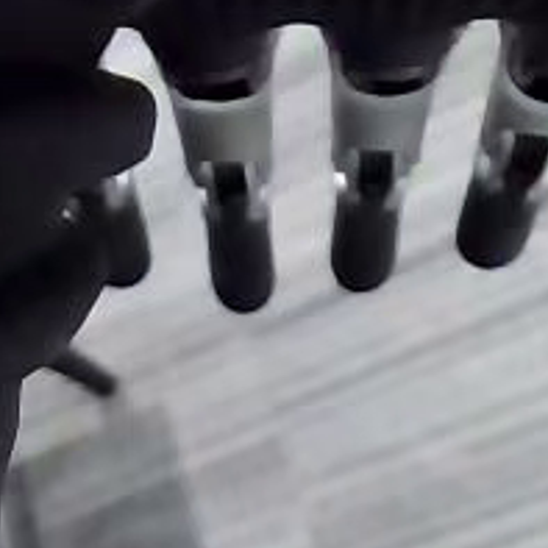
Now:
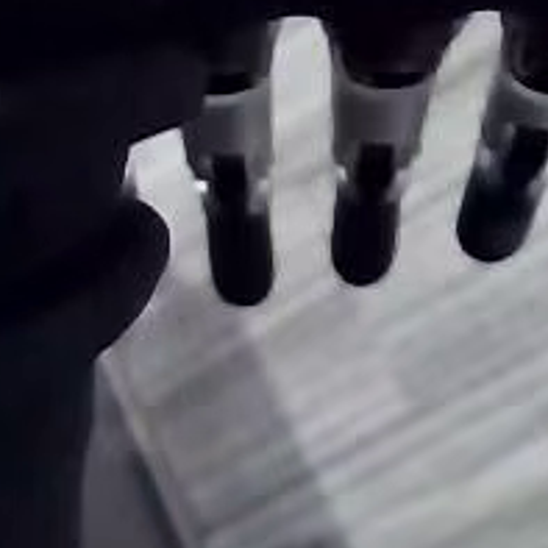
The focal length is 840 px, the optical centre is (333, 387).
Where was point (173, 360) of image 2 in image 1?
[107, 478]
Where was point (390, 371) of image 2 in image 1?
[307, 526]
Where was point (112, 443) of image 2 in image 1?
out of view
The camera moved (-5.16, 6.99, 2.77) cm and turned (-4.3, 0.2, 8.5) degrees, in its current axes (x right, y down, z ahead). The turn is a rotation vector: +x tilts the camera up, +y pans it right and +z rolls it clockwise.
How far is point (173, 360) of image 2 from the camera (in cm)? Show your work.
Same point in image 1: (107, 478)
Lens distortion: small
With the camera's turn undone = (107, 478) rotated by (4.3, -0.2, -8.5) degrees = (117, 447)
Shift in y = 447 - 360 = 87 px
Pixels from centre = 447 - 387 = 60 px
Depth = (focal length · move down - pixels from centre · move ahead) / shift = (840 · 6.99 - 60 · 2.77) / 87 = (5871.6 - 166.2) / 87 = 5705.4 / 87 = 65.6 cm
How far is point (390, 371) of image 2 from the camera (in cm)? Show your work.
Same point in image 1: (307, 526)
Lens distortion: small
With the camera's turn undone = (307, 526) rotated by (4.3, -0.2, -8.5) degrees = (320, 465)
Shift in y = 465 - 371 = 94 px
Pixels from centre = 465 - 387 = 78 px
Depth = (focal length · move down - pixels from centre · move ahead) / shift = (840 · 6.99 - 78 · 2.77) / 94 = (5871.6 - 216.06) / 94 = 5655.54 / 94 = 60.2 cm
